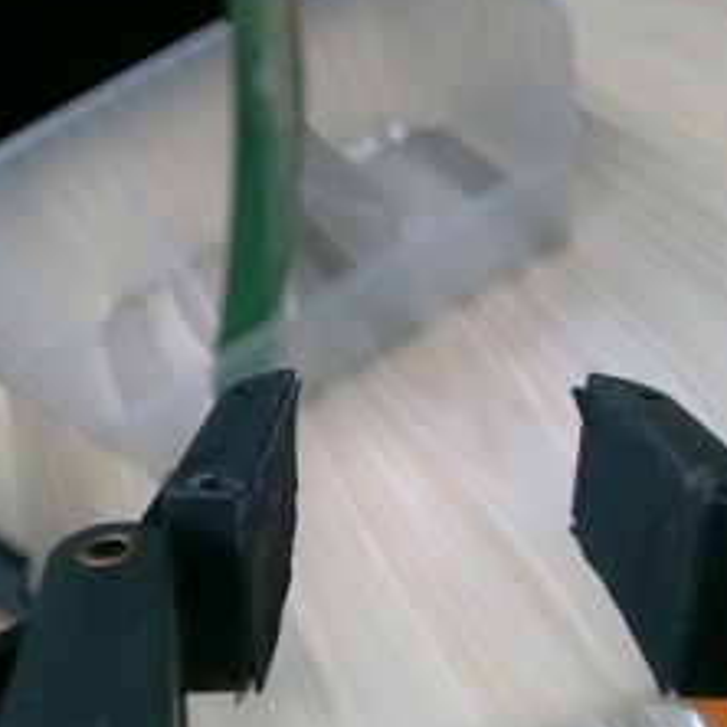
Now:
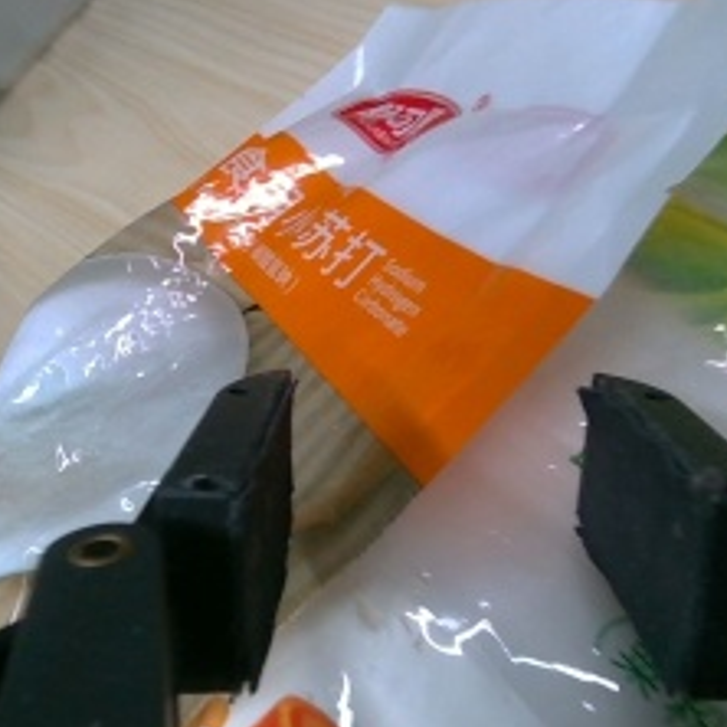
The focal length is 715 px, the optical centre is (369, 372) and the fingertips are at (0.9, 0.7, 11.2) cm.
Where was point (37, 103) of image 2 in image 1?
[454, 364]
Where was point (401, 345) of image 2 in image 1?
out of view
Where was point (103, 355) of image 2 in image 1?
out of view
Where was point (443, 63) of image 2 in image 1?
out of view
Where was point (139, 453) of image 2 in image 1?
out of view
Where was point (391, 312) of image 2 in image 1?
out of view
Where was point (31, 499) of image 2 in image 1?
out of view
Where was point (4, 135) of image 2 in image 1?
[410, 384]
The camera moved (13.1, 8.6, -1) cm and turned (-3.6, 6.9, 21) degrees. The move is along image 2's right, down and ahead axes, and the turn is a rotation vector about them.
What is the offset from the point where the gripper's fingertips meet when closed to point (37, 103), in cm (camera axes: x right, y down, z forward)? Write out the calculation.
Match in image 1: (454, 364)
Lens distortion: small
With the camera's turn undone = (454, 364) rotated by (3.6, -6.9, -21) degrees = (353, 306)
Parallax in x = 353 - 37 = 316 px
Pixels from centre = 353 - 369 = -16 px
Depth = (focal length × move right - pixels from centre × move ahead) / parallax = (715 × 13.1 - (-16) × (-1)) / 316 = (9366.5 - 16) / 316 = 9350.5 / 316 = 29.6 cm
Right of the camera ≈ -13.9 cm
Down from the camera ≈ -11.3 cm
Offset = (right, down, depth) - fingertips = (-13.9, -11.3, 29.6) - (0.9, 0.7, 11.2) = (-14.8, -12.0, 18.4) cm
Would closing now pinch that exact spot? no
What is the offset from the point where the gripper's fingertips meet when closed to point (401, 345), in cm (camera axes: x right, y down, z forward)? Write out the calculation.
Match in image 1: out of view, so can't triangulate
Estimated depth ≈ 13.0 cm
Right of the camera = (x - centre x) × depth / focal length = (401 - 369) × 13.0 / 715 = 0.6 cm
Down from the camera = (y - centre y) × depth / focal length = (345 - 372) × 13.0 / 715 = -0.5 cm
Offset = (right, down, depth) - fingertips = (0.6, -0.5, 13.0) - (0.9, 0.7, 11.2) = (-0.3, -1.2, 1.8) cm
Would closing now pinch that exact spot? no
